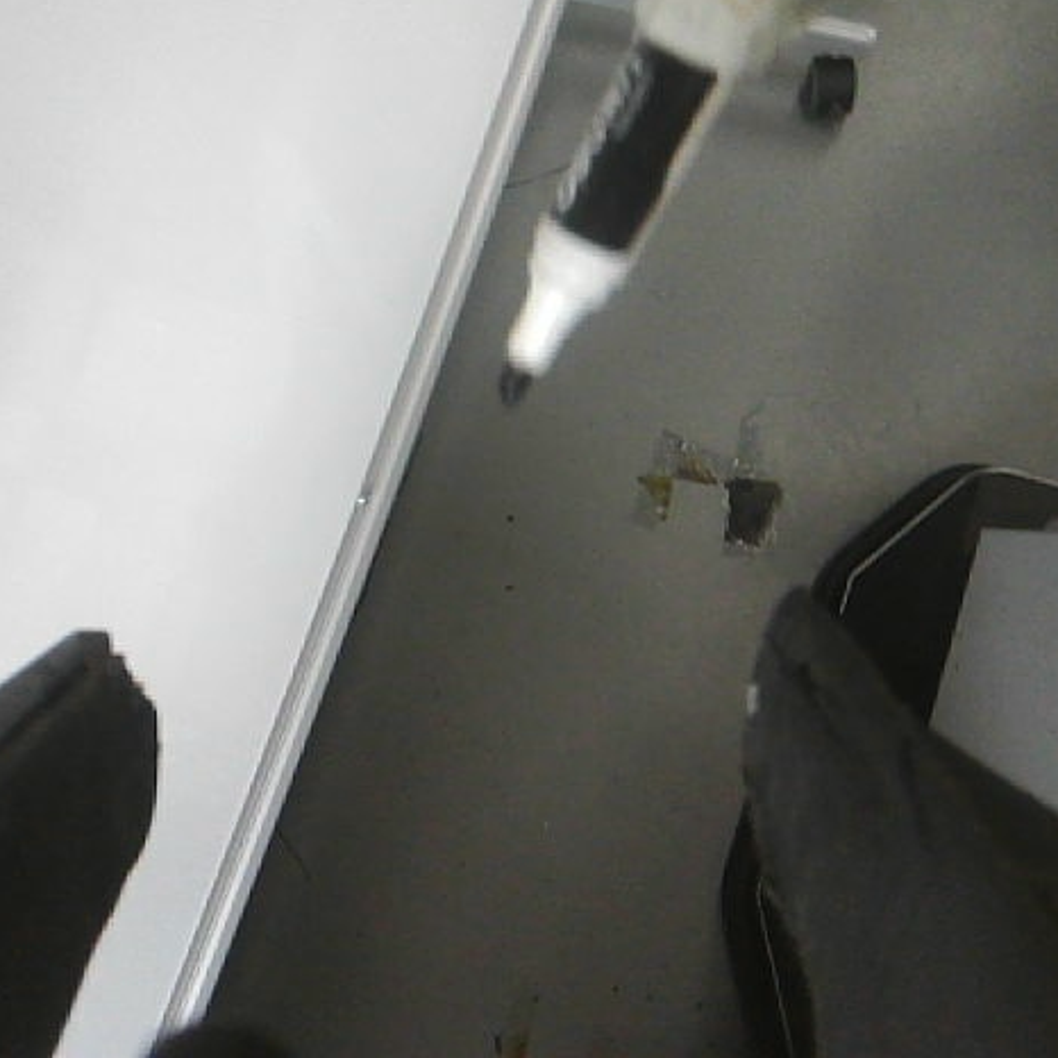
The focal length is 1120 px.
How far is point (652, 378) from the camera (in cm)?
102.1
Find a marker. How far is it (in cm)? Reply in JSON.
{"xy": [630, 148], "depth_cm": 15.6}
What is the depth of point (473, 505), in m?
1.012
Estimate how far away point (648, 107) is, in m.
0.154
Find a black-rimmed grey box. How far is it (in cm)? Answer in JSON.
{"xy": [1038, 627], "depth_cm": 69.5}
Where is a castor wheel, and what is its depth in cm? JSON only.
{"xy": [827, 82], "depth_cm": 103.9}
